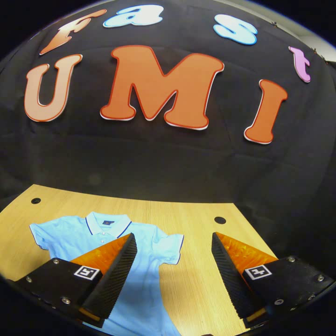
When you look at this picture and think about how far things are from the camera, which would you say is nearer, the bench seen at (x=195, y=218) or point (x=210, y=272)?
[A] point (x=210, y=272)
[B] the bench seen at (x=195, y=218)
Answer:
A
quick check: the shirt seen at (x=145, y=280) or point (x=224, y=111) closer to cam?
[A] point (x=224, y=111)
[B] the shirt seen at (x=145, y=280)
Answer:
B
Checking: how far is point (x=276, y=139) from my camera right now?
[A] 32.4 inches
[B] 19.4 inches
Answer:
B
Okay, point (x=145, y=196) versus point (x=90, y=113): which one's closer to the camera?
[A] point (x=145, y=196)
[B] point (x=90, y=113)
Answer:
B
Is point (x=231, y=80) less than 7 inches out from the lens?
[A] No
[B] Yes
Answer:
A
